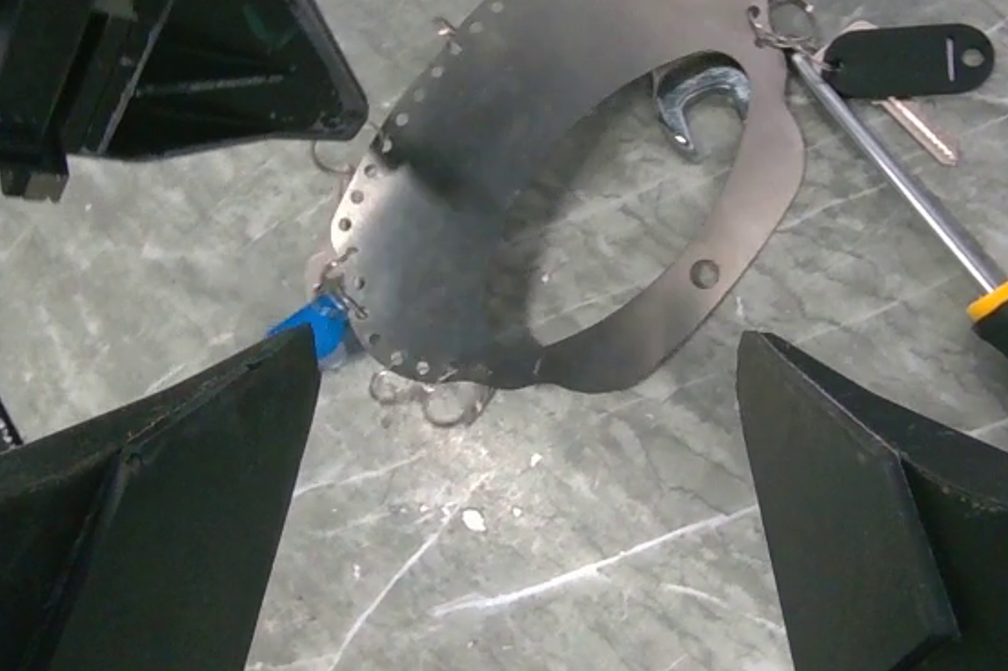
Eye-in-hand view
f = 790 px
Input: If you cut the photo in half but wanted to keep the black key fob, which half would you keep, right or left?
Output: Right.
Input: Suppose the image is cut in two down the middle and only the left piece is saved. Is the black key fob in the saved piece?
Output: No.
